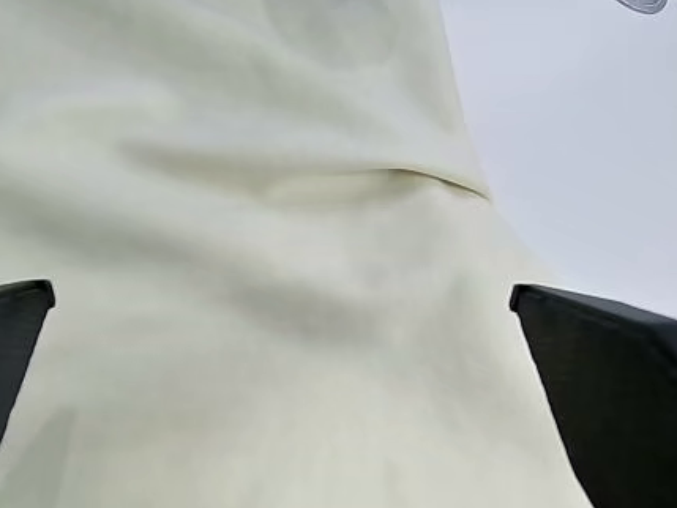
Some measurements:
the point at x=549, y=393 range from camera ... 92 millimeters
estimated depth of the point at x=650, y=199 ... 241 millimeters
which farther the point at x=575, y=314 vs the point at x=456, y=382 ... The point at x=456, y=382
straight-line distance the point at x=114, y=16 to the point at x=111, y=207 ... 77 millimeters
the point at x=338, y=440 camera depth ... 147 millimeters
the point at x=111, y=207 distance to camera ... 145 millimeters
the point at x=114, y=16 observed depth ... 169 millimeters
